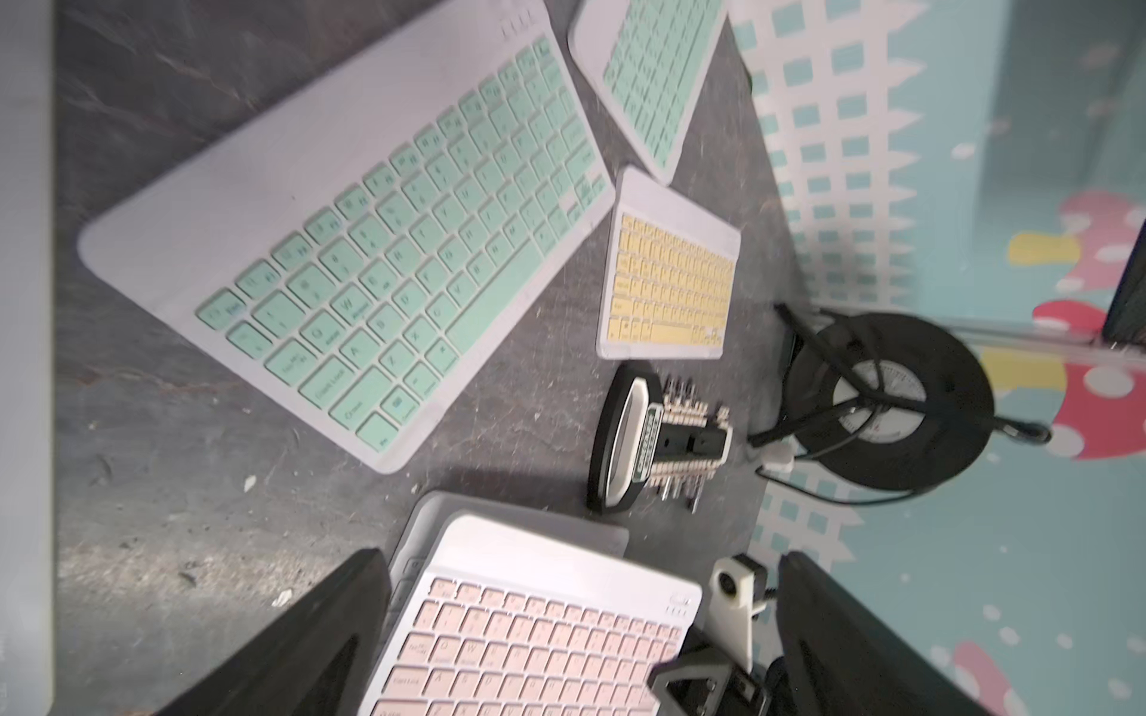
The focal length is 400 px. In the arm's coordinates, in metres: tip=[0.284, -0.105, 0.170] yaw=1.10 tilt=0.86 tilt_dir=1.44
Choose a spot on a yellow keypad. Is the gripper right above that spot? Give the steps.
Yellow keypad: at (670, 279)
Going straight down, the gripper lands at: (346, 410)
Gap right in the image ≈ 0.296 m
Gap up in the image ≈ 0.047 m
Image right, in the arm's axes = (cos(yaw), sin(yaw)) = (cos(1.10), sin(1.10)) = (0.454, 0.891)
Image up, in the arm's axes = (-sin(yaw), cos(yaw)) = (-0.891, 0.454)
Move = gap right × image right + gap up × image up = 0.296 × (0.454, 0.891) + 0.047 × (-0.891, 0.454) = (0.093, 0.285) m
Goal = tip + move = (0.284, -0.105) + (0.093, 0.285) = (0.377, 0.180) m
Distance to move = √(0.093² + 0.285²) = 0.300 m
Lined up (within 0.02 m)? 0.300 ≥ 0.02, so no
